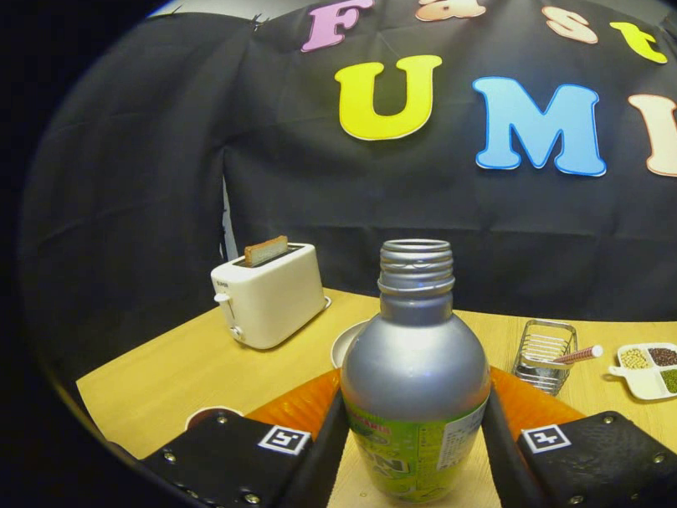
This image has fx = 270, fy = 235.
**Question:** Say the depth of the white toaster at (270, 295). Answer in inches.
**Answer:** 19.2 in

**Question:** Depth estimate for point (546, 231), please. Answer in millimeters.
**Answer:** 509 mm

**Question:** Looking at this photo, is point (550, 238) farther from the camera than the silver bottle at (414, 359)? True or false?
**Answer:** True

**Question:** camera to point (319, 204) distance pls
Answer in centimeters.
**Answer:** 83.0 cm

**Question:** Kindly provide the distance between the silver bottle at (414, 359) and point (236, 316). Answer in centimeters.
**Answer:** 44.6 cm

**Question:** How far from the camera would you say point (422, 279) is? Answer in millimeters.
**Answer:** 88 mm

